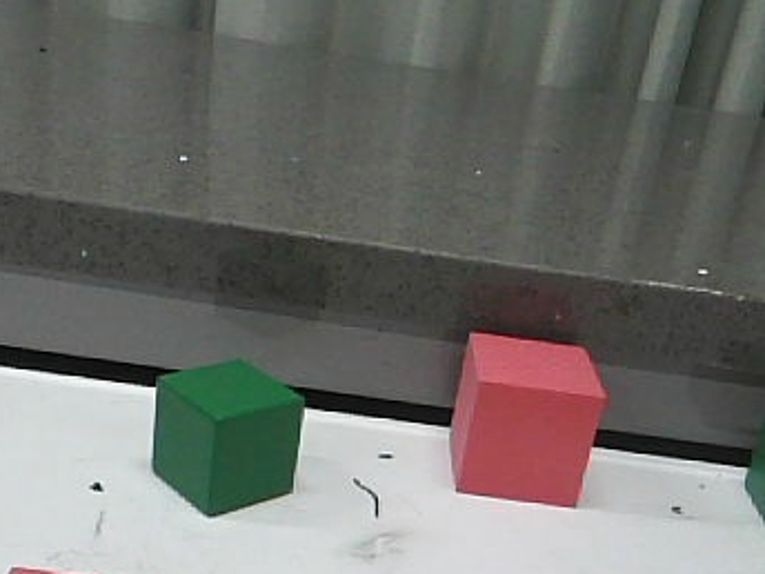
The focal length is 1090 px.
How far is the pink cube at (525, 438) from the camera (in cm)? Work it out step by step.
Actual span ≈ 8.1 cm
Opposite edges: (517, 499), (538, 340)
Span in the image = √((538 − 517)² + (499 − 340)²) = 160 px
Distance = focal length × actual span / span in the image = 1090 × 8.1 / 160 = 55.2 cm
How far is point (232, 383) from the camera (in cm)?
48.6
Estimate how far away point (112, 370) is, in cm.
59.0
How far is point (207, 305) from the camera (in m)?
0.569
